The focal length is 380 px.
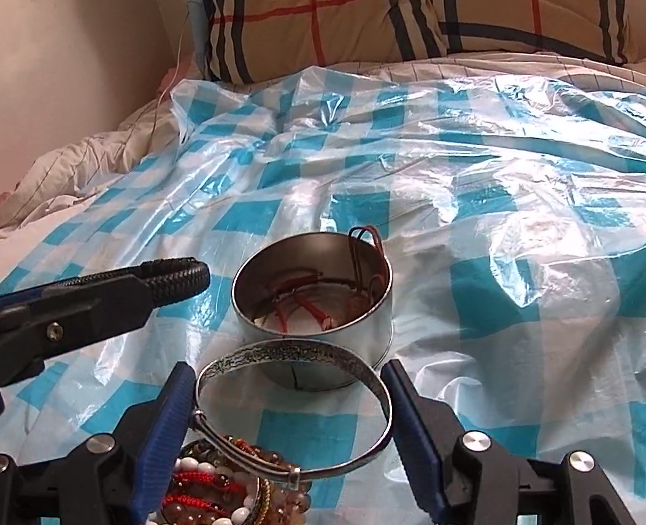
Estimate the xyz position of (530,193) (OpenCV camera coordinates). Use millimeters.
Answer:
(179, -60, 287)

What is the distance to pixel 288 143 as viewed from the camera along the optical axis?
1.802 ft

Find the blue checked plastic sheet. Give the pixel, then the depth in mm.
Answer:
(531, 295), 198 mm

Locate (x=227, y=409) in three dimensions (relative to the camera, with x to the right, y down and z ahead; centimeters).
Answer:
(-5.7, 8.9, 21.0)

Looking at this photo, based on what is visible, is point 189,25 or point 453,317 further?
point 189,25

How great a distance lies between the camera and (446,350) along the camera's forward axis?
0.219 meters

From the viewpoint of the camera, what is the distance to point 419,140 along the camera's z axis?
1.482ft

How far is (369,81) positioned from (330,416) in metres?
0.681

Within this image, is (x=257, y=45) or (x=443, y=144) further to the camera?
(x=257, y=45)

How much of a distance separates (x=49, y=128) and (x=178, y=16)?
0.642 metres

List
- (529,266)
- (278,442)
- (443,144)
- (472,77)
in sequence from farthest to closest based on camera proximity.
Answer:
(472,77)
(443,144)
(529,266)
(278,442)

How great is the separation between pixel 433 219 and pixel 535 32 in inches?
30.45

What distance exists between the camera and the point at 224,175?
510 millimetres

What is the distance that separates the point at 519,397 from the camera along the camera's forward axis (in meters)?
0.172

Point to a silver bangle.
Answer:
(335,357)

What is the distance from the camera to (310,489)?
6.34 inches

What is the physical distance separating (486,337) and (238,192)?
0.335m

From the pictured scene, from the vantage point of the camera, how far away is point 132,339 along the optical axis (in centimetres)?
26.2

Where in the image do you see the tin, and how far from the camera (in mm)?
(314, 307), 268 mm

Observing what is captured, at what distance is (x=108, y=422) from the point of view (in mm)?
196
